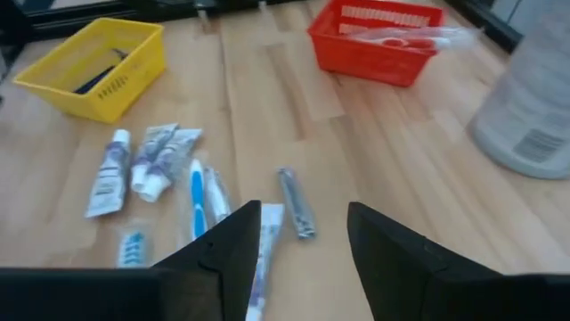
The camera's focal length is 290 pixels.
Q: In Hebrew reading order, which of the toothbrush at (x=197, y=191) or the tube at (x=109, y=186) would be read first?
A: the toothbrush
Q: If the image centre were the origin and the x-axis pointed right, would the tube at (x=109, y=186)'s x value be negative or positive?
A: negative
